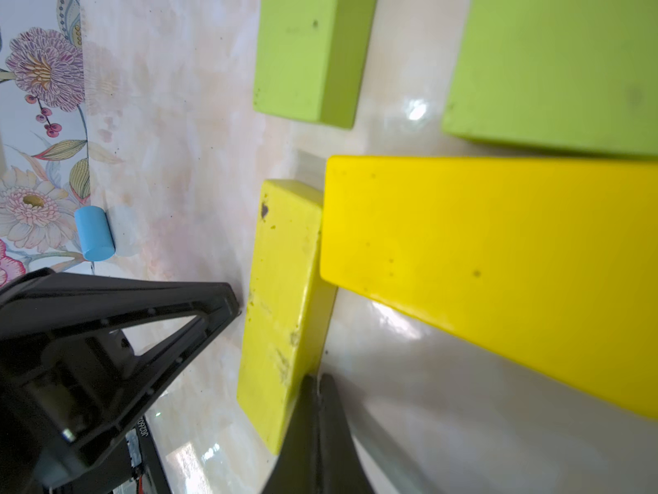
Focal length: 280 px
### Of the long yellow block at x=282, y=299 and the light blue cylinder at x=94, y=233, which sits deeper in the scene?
the light blue cylinder

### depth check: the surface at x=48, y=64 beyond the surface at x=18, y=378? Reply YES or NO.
YES

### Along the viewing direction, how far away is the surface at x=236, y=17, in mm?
109 mm

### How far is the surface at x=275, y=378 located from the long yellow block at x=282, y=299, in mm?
25 mm

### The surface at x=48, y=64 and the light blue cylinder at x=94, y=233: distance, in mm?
234 mm

